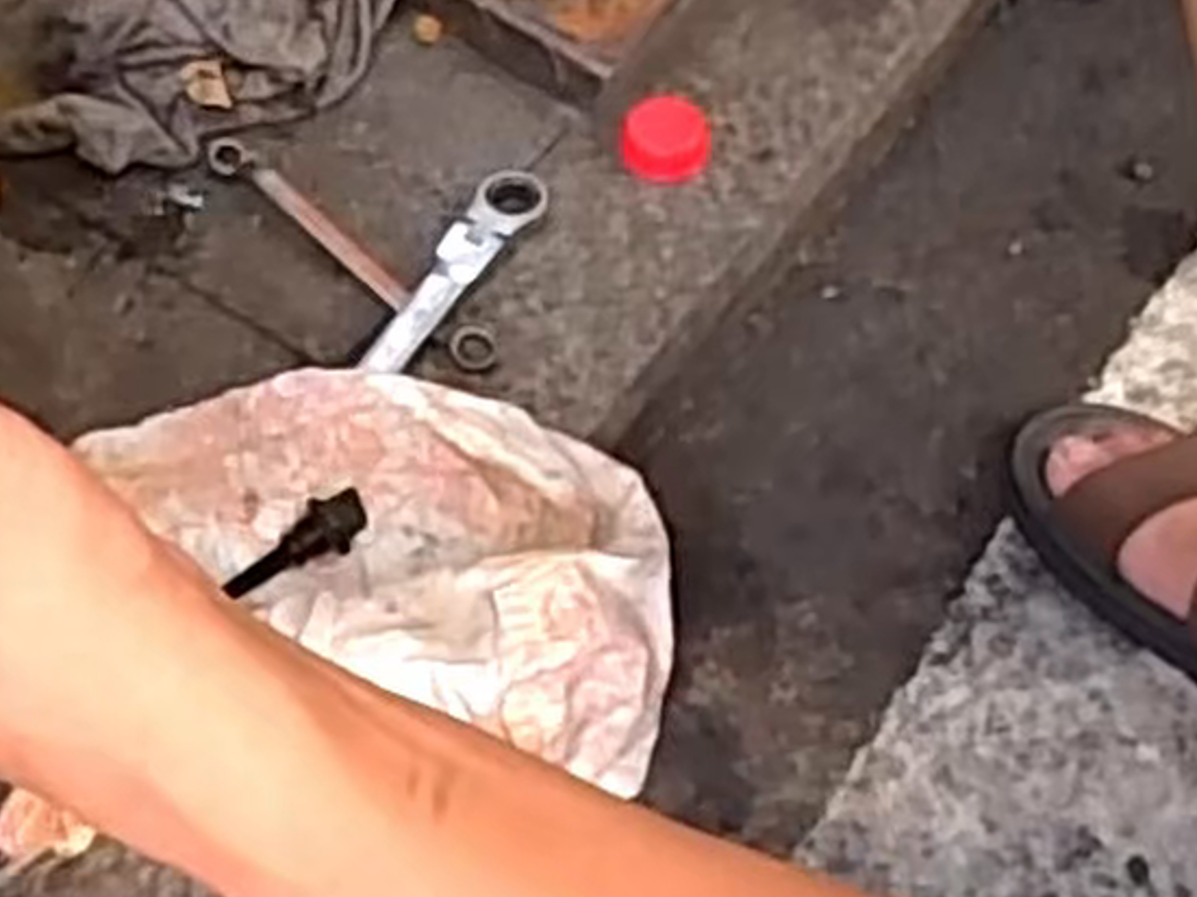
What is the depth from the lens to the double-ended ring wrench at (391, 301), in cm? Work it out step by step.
Edge pixels: (216, 169), (545, 198)
True size across the view ≈ 16.0 cm
Size in pixels = √((545 - 216)² + (198 - 169)²) = 330 px
Focal length ≈ 1710 px
Distance = focal length · true size / size in pixels = 1710 · 16.0 / 330 = 82.9 cm
